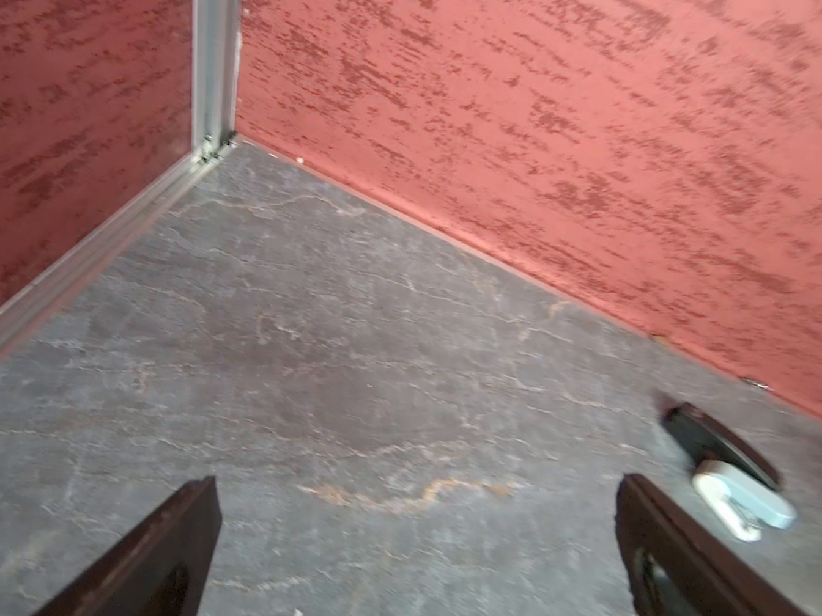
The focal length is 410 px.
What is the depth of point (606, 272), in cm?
53.8
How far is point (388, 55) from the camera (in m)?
0.432
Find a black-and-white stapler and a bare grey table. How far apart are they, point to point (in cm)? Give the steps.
Black-and-white stapler: at (733, 484), depth ≈ 39.2 cm
Bare grey table: at (275, 344), depth ≈ 34.6 cm
Offset in the image plane ≈ 44.1 cm
Depth offset = 39.2 - 34.6 = 4.6 cm
Distance = √(offset in the image plane² + depth offset²) = √(44.1² + 4.6²) = 44.3 cm
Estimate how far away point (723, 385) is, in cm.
54.1
